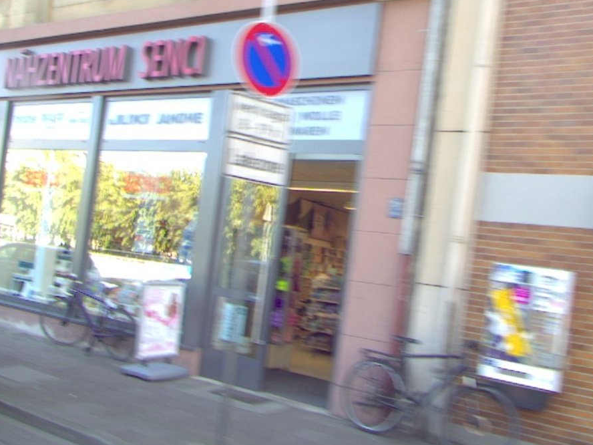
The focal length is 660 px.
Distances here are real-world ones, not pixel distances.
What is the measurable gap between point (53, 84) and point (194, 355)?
15.9 ft

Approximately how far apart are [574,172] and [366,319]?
2.47m

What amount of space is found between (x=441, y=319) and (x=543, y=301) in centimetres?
108

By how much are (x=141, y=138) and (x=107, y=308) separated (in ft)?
7.68

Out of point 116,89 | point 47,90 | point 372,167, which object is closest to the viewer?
point 372,167

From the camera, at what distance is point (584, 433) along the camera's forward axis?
18.4 feet

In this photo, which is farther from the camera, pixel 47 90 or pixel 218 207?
pixel 47 90

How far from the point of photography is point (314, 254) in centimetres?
1631

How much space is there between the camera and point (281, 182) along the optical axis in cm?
553

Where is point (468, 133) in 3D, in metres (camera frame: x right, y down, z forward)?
(1.78, -0.87, 6.86)

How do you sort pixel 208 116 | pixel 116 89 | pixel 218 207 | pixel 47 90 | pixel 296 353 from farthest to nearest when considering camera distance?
pixel 296 353 > pixel 47 90 > pixel 116 89 > pixel 208 116 > pixel 218 207

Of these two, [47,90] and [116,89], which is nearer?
[116,89]

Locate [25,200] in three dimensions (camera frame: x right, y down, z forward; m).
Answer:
(-4.75, -0.36, 11.72)

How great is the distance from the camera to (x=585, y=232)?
19.3 feet

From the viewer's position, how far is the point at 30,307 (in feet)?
33.5

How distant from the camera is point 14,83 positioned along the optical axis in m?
10.9

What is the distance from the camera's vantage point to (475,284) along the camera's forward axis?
20.9ft

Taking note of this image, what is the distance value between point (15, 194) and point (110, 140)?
2942mm

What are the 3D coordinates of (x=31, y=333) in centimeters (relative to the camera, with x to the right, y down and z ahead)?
(-405, 163, 1009)

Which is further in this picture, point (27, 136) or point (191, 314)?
point (27, 136)

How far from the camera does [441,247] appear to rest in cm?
657

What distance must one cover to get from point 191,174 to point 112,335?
5.14m

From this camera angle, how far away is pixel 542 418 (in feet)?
19.2
